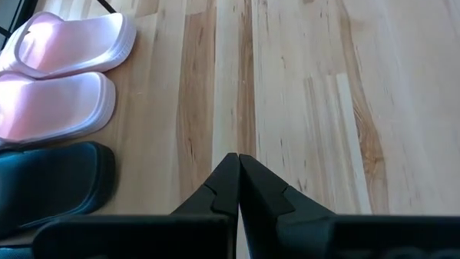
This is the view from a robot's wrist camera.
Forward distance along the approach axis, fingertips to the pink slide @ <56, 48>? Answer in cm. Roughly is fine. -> 27 cm.
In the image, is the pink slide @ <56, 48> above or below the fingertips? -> Above.
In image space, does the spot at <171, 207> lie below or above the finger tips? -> Below.
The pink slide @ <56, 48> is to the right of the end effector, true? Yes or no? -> No.
